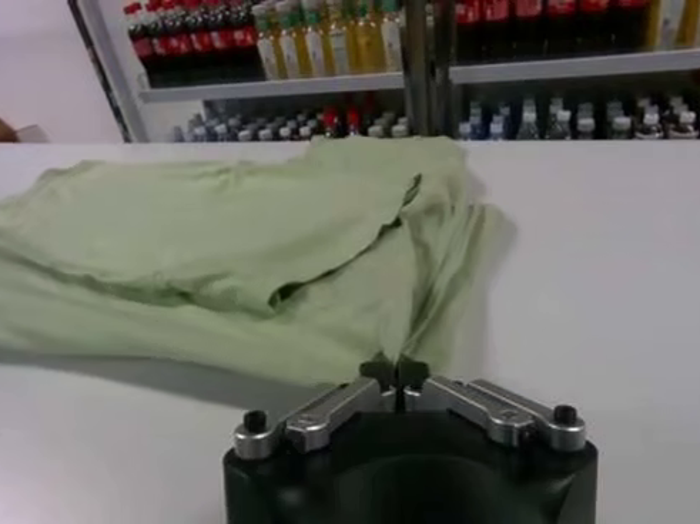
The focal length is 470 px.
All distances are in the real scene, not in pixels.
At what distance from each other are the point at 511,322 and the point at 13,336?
1.090ft

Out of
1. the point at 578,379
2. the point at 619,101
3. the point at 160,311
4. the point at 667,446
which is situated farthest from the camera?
the point at 619,101

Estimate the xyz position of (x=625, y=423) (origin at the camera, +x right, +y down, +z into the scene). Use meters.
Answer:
(0.128, 0.075, 0.209)

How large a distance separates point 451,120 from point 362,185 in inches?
34.44

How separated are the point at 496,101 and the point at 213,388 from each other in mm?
1291

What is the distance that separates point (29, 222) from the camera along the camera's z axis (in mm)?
506

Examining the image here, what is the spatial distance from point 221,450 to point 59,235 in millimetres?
325

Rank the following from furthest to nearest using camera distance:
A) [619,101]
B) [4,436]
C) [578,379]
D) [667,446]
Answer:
[619,101] > [4,436] > [578,379] > [667,446]

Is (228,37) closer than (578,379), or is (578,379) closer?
(578,379)

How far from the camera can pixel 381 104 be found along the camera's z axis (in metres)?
1.459

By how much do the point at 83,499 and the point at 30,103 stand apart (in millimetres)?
2912

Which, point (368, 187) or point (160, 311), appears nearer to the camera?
point (160, 311)

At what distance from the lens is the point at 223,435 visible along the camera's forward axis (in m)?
0.248

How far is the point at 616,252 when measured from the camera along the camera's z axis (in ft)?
1.033

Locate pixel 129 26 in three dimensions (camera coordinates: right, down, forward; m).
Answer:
(-0.651, -0.698, 1.446)

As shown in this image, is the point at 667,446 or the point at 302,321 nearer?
the point at 667,446

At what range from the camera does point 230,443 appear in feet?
0.796

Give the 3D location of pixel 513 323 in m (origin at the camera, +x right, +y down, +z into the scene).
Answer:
(0.098, 0.037, 0.275)

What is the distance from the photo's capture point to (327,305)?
0.311m

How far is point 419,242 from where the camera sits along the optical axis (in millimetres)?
344

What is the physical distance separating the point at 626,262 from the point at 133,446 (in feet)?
1.044

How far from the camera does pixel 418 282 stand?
30.0 centimetres

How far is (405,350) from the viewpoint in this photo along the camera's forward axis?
260mm
